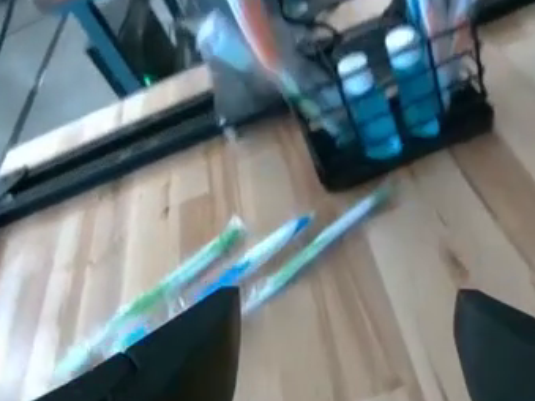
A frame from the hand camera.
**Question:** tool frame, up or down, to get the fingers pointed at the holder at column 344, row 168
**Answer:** It's down.

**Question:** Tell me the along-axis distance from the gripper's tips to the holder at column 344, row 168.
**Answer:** Close to 33cm.

